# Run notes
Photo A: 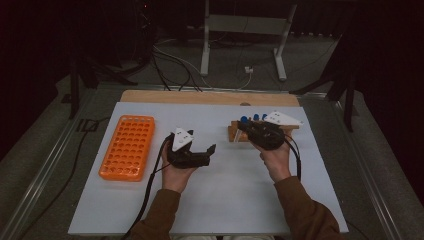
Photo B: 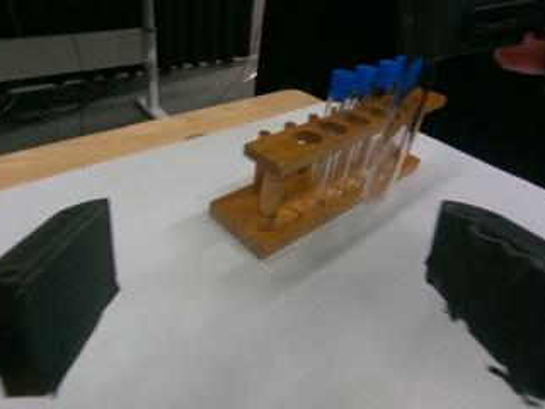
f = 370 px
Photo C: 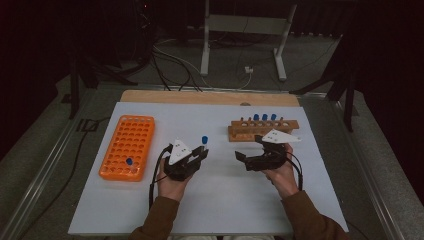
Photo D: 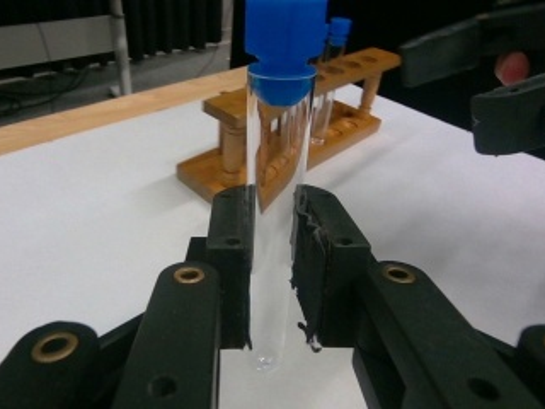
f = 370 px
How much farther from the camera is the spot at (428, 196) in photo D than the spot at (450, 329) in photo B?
0.089 m.
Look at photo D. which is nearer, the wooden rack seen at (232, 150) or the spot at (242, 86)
The wooden rack seen at (232, 150).
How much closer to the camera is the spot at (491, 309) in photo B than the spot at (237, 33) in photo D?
1.366 m.
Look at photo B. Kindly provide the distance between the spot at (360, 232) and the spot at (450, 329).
0.102 m.
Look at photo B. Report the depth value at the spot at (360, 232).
0.330 m.
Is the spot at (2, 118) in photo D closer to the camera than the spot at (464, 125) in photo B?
No.
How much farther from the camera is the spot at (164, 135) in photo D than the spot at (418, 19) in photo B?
0.236 m.
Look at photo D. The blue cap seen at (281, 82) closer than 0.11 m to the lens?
Yes.
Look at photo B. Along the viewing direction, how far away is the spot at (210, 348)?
0.221 m.
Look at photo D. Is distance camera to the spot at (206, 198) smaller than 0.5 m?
Yes.
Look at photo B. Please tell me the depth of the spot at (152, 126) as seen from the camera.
0.468 m.
